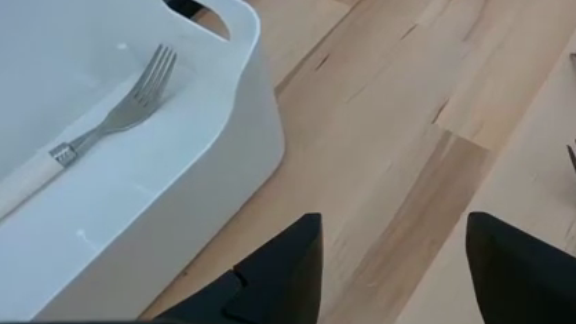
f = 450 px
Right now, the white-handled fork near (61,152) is 218 mm from the gripper tips.
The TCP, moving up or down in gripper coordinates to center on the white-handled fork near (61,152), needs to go 26 mm down.
